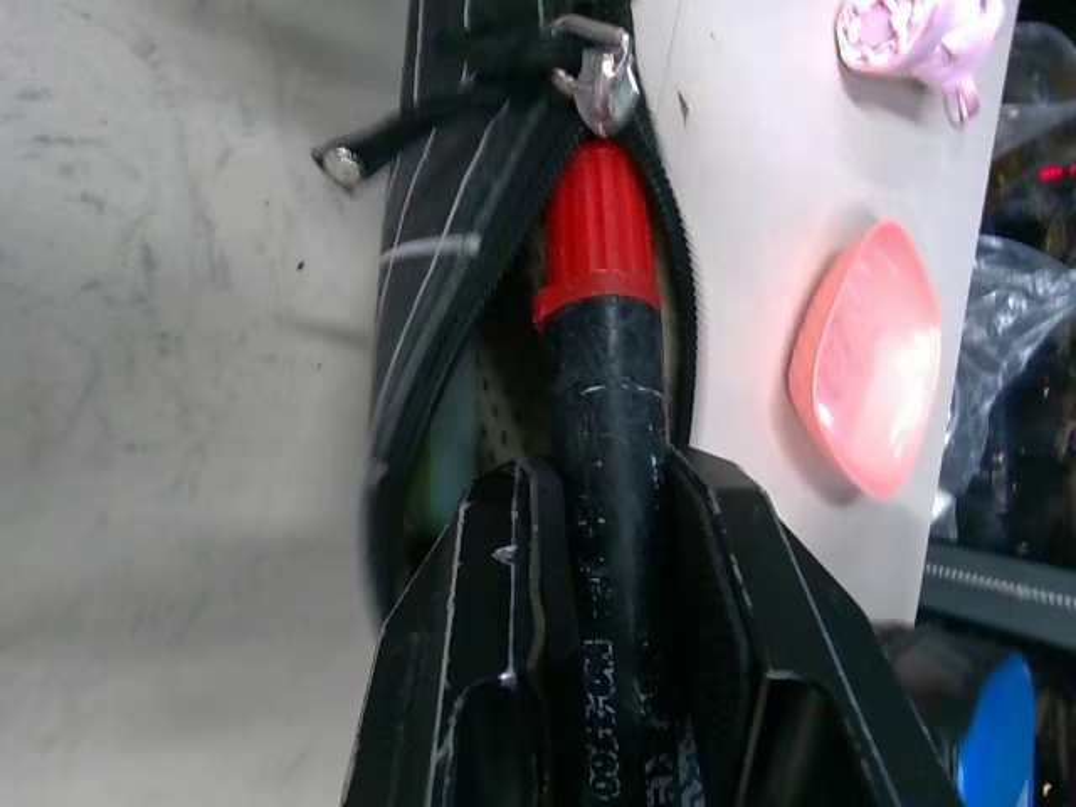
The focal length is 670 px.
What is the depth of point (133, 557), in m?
0.16
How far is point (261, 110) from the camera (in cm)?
17.7
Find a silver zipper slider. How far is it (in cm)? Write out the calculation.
Position in the image: (607, 93)
Edge pixels: (552, 77), (634, 74)
Span in the image = √((634 − 552)² + (77 − 74)²) = 82 px
True span ≈ 1.2 cm
Distance from the camera = focal length × true span / span in the image = 670 × 1.2 / 82 = 9.8 cm
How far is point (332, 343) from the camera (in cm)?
19.4
